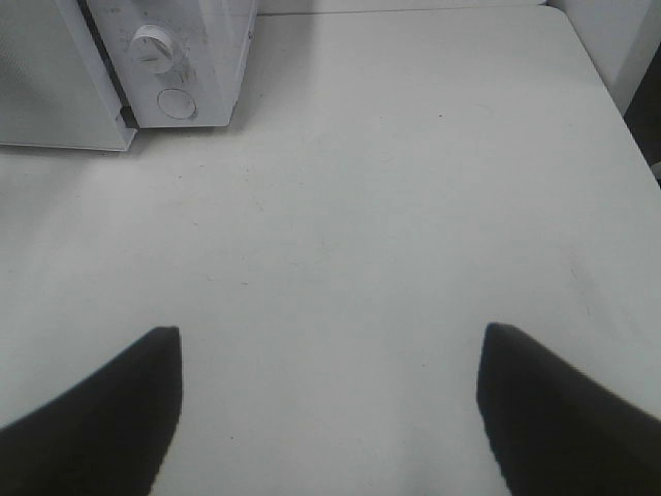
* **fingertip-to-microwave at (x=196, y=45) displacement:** Left: 4 in / up: 2 in / forward: 15 in.
